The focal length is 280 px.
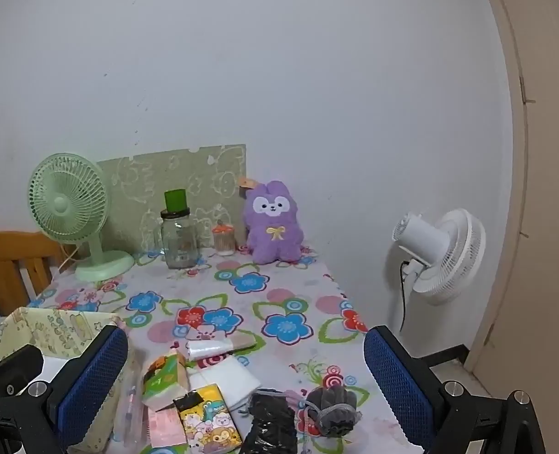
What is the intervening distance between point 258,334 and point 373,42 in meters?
0.837

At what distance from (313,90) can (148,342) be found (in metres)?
0.713

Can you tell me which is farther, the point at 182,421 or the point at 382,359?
the point at 182,421

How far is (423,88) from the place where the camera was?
74.7 centimetres

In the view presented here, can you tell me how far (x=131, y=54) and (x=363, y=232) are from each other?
864 mm

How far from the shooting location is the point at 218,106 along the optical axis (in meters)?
0.688

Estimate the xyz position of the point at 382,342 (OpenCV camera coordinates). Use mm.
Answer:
(41, 44, 98)

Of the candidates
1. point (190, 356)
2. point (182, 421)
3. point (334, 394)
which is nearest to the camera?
point (182, 421)

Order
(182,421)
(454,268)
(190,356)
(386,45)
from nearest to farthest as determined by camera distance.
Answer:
(182,421), (190,356), (454,268), (386,45)

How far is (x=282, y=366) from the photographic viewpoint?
34.2 cm

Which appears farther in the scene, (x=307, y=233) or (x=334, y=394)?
(x=307, y=233)

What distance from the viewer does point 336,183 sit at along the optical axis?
0.794 metres

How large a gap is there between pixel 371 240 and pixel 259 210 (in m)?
0.391

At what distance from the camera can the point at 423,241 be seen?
687mm

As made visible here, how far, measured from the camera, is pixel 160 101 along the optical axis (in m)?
0.657

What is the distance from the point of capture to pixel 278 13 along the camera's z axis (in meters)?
0.627

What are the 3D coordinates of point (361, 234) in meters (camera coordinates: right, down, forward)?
(0.253, 0.020, 0.851)

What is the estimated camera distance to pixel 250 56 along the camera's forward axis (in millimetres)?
659

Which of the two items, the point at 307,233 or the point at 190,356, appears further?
the point at 307,233

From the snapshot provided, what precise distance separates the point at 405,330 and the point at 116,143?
1.212m

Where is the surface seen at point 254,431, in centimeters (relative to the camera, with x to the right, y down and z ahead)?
(-1.8, 19.2, 21.5)

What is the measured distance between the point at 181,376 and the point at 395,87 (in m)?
0.887

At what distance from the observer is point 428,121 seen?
781 millimetres
